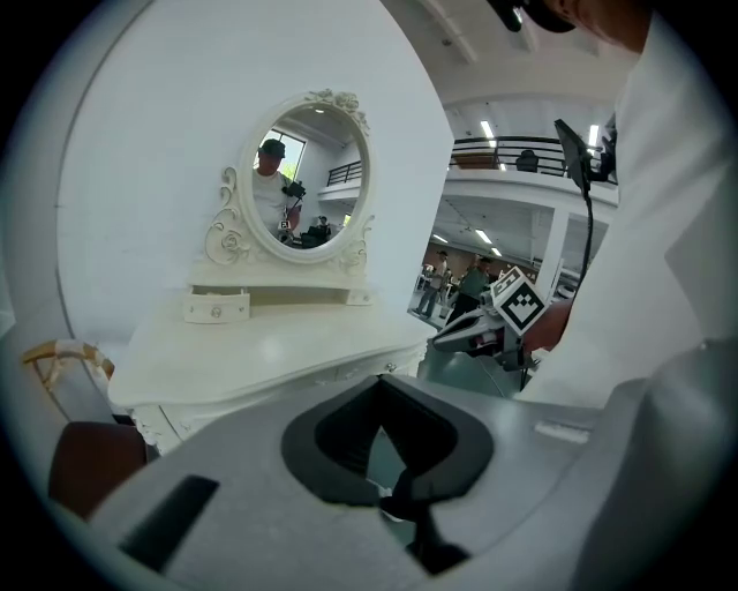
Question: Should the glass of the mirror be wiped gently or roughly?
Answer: Gently

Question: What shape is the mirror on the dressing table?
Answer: An upright oval

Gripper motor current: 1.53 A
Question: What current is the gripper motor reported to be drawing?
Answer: The gripper motor is drawing 1.53 A.

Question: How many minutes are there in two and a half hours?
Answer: There are 150 minutes in two and a half hours.

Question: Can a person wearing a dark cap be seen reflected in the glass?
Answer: Yes, there is one

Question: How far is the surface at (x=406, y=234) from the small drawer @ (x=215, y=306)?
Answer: Roughly 108.0 centimeters in a straight line.

